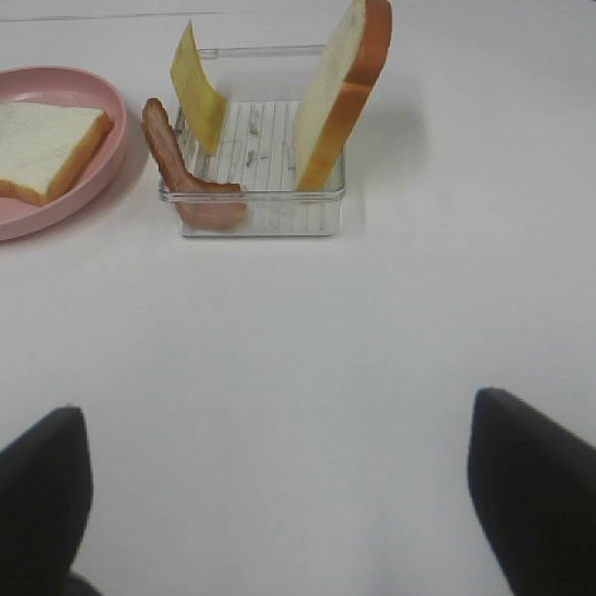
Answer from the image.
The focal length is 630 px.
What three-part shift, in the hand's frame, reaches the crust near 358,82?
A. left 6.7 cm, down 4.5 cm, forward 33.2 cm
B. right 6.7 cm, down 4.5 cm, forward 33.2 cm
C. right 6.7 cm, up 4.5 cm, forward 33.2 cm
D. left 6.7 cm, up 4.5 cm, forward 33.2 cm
C
